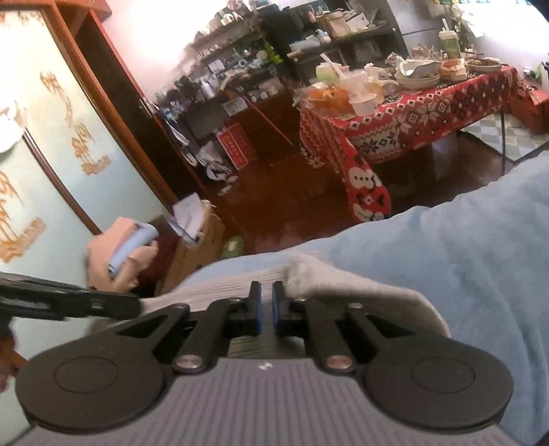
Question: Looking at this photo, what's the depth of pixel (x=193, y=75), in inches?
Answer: 89.6 inches.

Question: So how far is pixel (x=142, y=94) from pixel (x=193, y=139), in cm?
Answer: 73.8 centimeters.

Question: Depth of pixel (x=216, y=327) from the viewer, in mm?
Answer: 76 millimeters.

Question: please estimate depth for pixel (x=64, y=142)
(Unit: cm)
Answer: 114.2 centimeters.

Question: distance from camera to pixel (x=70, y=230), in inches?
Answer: 41.3 inches.

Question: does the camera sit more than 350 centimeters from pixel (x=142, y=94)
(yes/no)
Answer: No.

